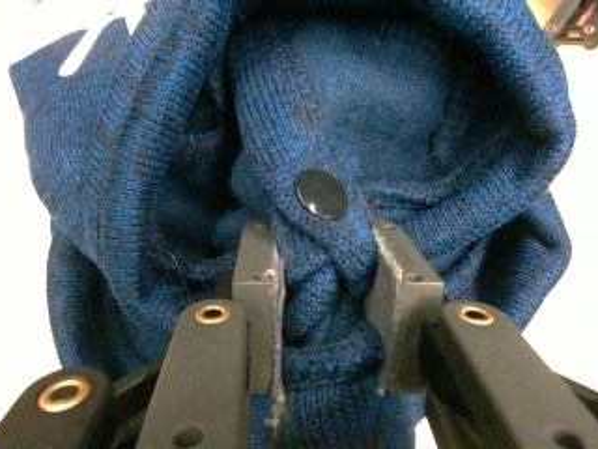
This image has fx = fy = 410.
**Question:** Estimate depth: the knit at (327, 281). Use mm. Roughly is fine.
**Answer:** 92

**Question:** Estimate the camera's range to the small black snap button at (322, 193). Use mm. Roughly is fine.
**Answer:** 92

**Question:** Tell me the distance between the camera and the point at (313, 259). Use mm. Roughly is fine.
**Answer:** 91

**Question:** Are the camera and the point at (569, 369) separated by more than 550 millimeters? (Y/N)
**Answer:** N

**Question:** distance camera the point at (253, 92)
Use mm. Roughly is fine.
**Answer:** 93

**Question:** I'd like the distance from the camera to the point at (385, 204). Use mm. Roughly is fine.
**Answer:** 109

**Question:** Give me the depth of the point at (27, 333). Use mm. Roughly is fine.
**Answer:** 247

**Question:** Tell me the distance between the point at (313, 259) and the small black snap button at (322, 193). Use mm. Roughly is fine.
**Answer:** 15

